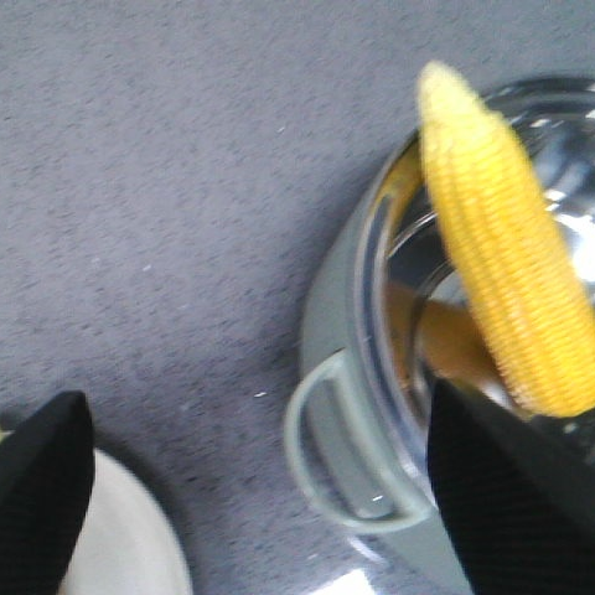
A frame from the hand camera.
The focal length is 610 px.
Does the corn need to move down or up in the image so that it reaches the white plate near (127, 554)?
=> Down
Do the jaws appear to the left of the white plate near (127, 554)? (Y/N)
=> N
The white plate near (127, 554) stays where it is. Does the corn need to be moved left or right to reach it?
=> Left
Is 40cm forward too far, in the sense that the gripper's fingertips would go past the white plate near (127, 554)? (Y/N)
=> Y
